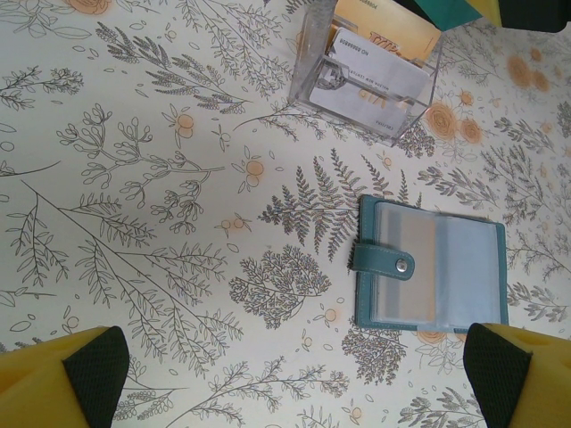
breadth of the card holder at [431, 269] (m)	0.10
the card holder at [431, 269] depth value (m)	0.29
